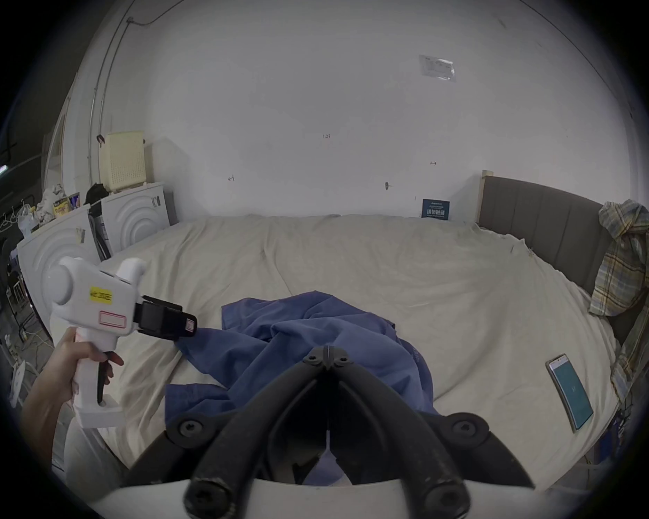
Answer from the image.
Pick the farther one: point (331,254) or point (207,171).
point (207,171)
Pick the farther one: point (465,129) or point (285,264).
point (465,129)
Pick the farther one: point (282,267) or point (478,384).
point (282,267)
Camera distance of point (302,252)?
60.4 cm
